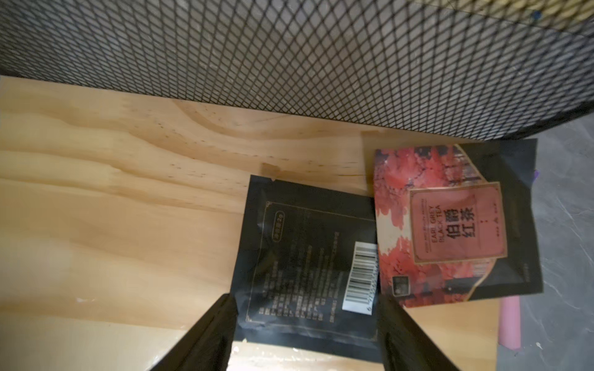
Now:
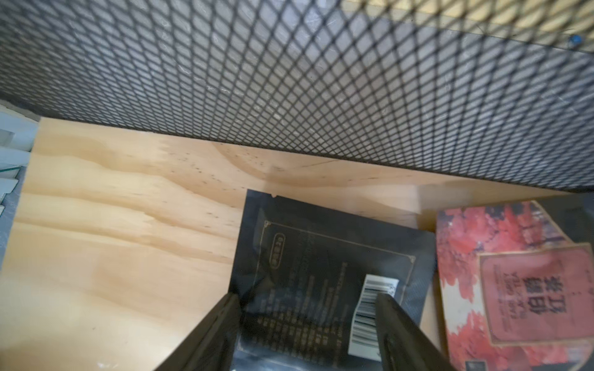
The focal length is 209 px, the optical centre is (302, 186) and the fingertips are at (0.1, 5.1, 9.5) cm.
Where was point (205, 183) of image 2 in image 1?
[167, 137]
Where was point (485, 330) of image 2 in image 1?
[410, 251]
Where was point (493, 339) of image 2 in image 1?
[416, 258]
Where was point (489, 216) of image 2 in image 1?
[418, 156]
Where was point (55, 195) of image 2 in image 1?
[24, 151]
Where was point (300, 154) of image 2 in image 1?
[255, 110]
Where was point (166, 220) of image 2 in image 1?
[132, 172]
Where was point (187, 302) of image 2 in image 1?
[164, 244]
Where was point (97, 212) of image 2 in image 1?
[64, 165]
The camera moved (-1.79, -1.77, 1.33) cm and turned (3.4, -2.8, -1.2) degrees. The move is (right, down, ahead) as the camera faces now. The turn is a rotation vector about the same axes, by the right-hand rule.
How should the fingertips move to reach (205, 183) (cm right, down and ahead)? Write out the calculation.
Match in image 1: (167, 137)
Lens distortion: small
Without the rotation = (167, 137) rotated by (-3.4, 2.8, 1.2) degrees = (183, 149)
Shift in y = 149 - 183 = -34 px
Pixels from centre = 149 - 186 = -37 px
Depth = (focal length × move down - pixels from centre × move ahead) / shift = (209 × (-1.77) - (-37) × 1.33) / (-34) = (-369.93 - (-49.21)) / (-34) = -320.72 / (-34) = 9.4 cm
Right of the camera = (x - centre x) × depth / focal length = (205 - 302) × 9.4 / 209 = -4.4 cm
Down from the camera = (y - centre y) × depth / focal length = (183 - 186) × 9.4 / 209 = -0.1 cm
Offset = (right, down, depth) - fingertips = (-4.4, -0.1, 9.4) - (0.1, 5.1, 9.5) = (-4.5, -5.2, -0.1) cm
Between the fingers? no
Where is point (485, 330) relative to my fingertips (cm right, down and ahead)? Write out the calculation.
Match in image 1: (410, 251)
Lens distortion: small
Without the rotation = (410, 251) rotated by (-3.4, 2.8, 1.2) degrees = (424, 269)
Shift in x = 424 - 485 = -61 px
Pixels from centre = 424 - 302 = 122 px
Depth = (focal length × move right - pixels from centre × move ahead) / shift = (209 × (-1.79) - 122 × 1.33) / (-61) = (-374.11 - 162.26) / (-61) = -536.37 / (-61) = 8.8 cm
Right of the camera ≈ 7.7 cm
Down from the camera ≈ 5.7 cm
Offset = (right, down, depth) - fingertips = (7.7, 5.7, 8.8) - (0.1, 5.1, 9.5) = (7.6, 0.6, -0.7) cm
Between the fingers? no
